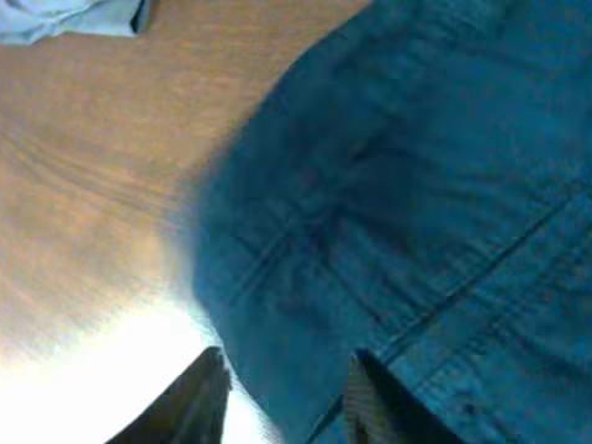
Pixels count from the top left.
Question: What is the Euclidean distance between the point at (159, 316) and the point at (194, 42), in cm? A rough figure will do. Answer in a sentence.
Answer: In the real scene, the point at (159, 316) and the point at (194, 42) are separated by 17 centimetres, point to point.

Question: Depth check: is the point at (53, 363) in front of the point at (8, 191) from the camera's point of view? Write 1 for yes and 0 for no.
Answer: 1

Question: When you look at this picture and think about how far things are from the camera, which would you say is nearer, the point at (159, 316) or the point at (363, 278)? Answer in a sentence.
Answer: Between the point at (159, 316) and the point at (363, 278), the lens is nearest to the point at (363, 278).

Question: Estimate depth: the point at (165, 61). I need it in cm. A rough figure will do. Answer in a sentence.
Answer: The camera is separated from the point at (165, 61) by 26 centimetres.

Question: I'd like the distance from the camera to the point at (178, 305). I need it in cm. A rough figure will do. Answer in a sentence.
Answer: In this image, the depth of the point at (178, 305) is roughly 24 centimetres.

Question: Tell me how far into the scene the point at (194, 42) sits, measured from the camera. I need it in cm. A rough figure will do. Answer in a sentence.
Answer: Seen from the camera, the point at (194, 42) lies at a depth of 25 centimetres.

